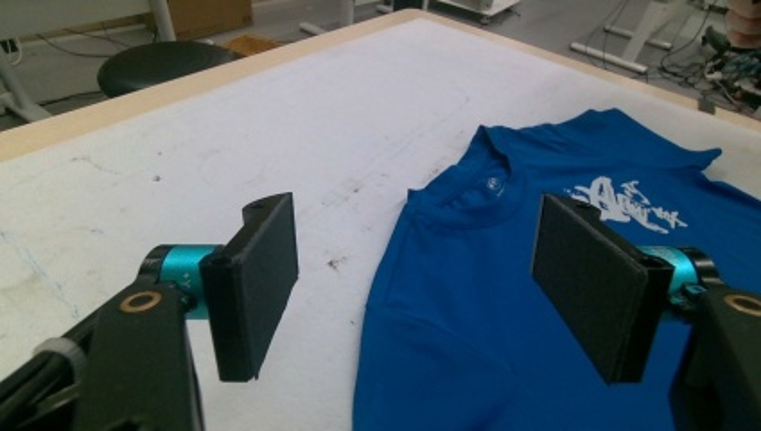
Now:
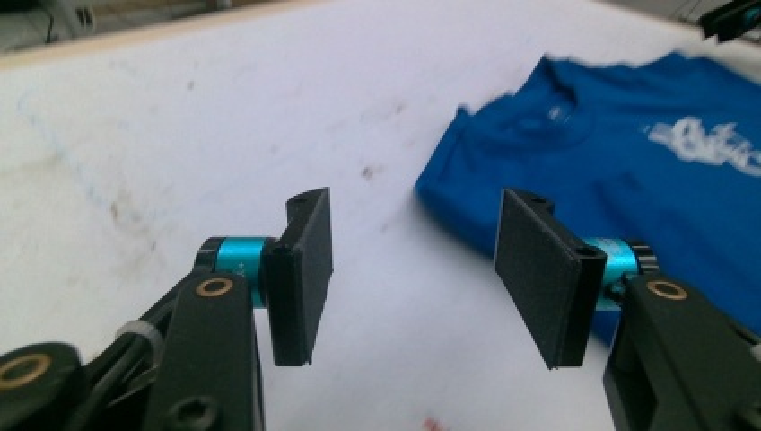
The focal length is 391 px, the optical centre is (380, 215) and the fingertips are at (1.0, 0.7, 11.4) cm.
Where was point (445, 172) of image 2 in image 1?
[401, 257]
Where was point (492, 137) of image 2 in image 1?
[440, 215]
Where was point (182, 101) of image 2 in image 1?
[150, 198]
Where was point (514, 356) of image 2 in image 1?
out of view
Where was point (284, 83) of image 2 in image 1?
[247, 168]
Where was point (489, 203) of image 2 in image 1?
[444, 289]
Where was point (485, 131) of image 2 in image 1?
[433, 210]
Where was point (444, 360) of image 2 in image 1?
out of view
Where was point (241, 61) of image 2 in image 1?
[203, 145]
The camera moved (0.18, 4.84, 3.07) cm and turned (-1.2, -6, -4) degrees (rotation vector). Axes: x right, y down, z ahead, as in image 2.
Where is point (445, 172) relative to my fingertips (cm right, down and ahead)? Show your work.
Same point in image 1: (401, 257)
Lens distortion: small
Corrected for the turn = (401, 257) rotated by (1.2, 6, 4) degrees = (440, 252)
Parallax in y = 252 - 172 = 80 px
Pixels from centre = 252 - 215 = 37 px
Depth = (focal length · move down - pixels from centre · move ahead) / parallax = (391 · 4.84 - 37 · 3.07) / 80 = (1892.44 - 113.59) / 80 = 1778.85 / 80 = 22.2 cm
Right of the camera = (x - centre x) · depth / focal length = (445 - 380) · 22.2 / 391 = 3.7 cm
Down from the camera = (y - centre y) · depth / focal length = (172 - 215) · 22.2 / 391 = -2.4 cm
From the fingertips = (right, down, depth) - fingertips = (3.7, -2.4, 22.2) - (1.0, 0.7, 11.4) = (2.7, -3.1, 10.8) cm
Between the fingers? no
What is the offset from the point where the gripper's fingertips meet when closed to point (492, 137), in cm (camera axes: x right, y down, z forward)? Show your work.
Same point in image 1: (440, 215)
Lens distortion: small
Corrected for the turn = (440, 215) rotated by (1.2, 6, 4) degrees = (483, 212)
Parallax in y = 212 - 137 = 75 px
Pixels from centre = 212 - 215 = -3 px
Depth = (focal length · move down - pixels from centre · move ahead) / parallax = (391 · 4.84 - (-3) · 3.07) / 75 = (1892.44 - (-9.21)) / 75 = 1901.65 / 75 = 25.4 cm
Right of the camera = (x - centre x) · depth / focal length = (492 - 380) · 25.4 / 391 = 7.3 cm
Down from the camera = (y - centre y) · depth / focal length = (137 - 215) · 25.4 / 391 = -5.1 cm
From the fingertips = (right, down, depth) - fingertips = (7.3, -5.1, 25.4) - (1.0, 0.7, 11.4) = (6.3, -5.8, 14.0) cm
Between the fingers? no
